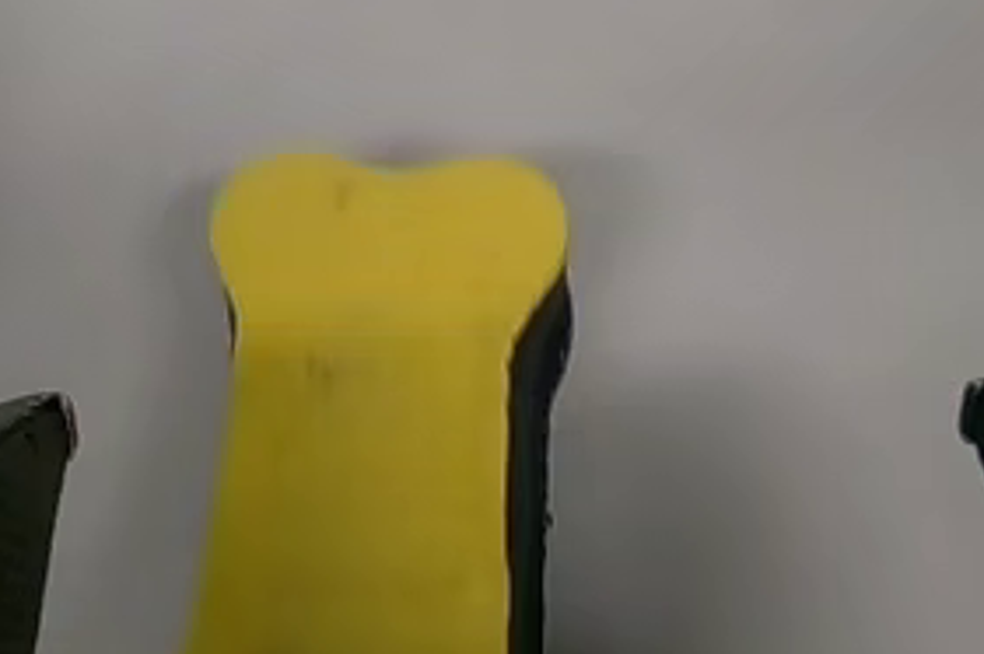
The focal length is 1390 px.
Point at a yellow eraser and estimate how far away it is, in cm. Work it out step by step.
Pixel: (358, 529)
Edges: (208, 524), (544, 533)
Size in the image = sqrt((544 - 208)^2 + (533 - 524)^2) = 336 px
True size: about 3.1 cm
Depth = focal length * true size / size in the image = 1390 * 3.1 / 336 = 12.8 cm
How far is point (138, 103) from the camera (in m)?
0.157
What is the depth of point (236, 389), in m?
0.132
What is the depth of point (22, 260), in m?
0.152
